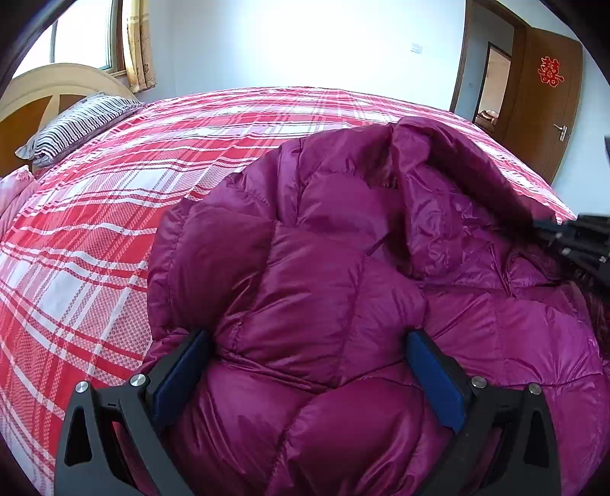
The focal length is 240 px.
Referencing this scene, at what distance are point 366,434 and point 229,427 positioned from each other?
0.170 ft

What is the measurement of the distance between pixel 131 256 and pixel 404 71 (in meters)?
1.739

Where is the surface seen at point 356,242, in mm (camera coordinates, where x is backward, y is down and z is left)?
(-120, -7, -25)

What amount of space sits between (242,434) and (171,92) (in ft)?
6.561

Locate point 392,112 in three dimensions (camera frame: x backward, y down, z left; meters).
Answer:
(-0.552, -0.417, -0.245)

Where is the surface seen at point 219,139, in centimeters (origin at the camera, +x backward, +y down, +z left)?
(-29.4, -17.2, 13.0)

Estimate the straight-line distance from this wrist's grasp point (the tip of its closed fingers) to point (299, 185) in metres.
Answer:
0.080

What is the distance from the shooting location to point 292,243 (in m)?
0.106

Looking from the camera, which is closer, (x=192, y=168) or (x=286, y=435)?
(x=286, y=435)

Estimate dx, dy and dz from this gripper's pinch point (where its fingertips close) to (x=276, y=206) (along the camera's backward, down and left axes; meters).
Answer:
(-0.006, -0.065, 0.018)

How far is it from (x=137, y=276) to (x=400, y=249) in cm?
16.6

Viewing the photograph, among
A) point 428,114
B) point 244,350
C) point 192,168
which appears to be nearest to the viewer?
point 244,350

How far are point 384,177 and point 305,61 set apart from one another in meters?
1.573

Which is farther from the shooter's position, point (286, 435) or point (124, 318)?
point (124, 318)

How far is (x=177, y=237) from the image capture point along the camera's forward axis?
0.106 meters

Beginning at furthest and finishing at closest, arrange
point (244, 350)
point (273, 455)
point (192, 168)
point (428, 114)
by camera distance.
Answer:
point (428, 114), point (192, 168), point (244, 350), point (273, 455)

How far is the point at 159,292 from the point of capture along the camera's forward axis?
0.099 metres

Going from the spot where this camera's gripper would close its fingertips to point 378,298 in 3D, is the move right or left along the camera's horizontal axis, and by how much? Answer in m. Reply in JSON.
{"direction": "right", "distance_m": 0.032}

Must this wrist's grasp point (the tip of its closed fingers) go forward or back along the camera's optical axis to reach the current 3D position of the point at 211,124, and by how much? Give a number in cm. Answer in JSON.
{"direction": "forward", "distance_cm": 22.8}

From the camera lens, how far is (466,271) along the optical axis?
0.118 metres

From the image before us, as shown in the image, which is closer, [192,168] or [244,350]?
[244,350]

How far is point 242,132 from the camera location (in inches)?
12.36

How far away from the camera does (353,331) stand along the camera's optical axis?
0.096 m

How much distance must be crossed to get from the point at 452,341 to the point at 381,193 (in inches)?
3.71

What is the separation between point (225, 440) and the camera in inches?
2.49

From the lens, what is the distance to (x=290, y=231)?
0.361 ft

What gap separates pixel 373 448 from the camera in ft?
0.210
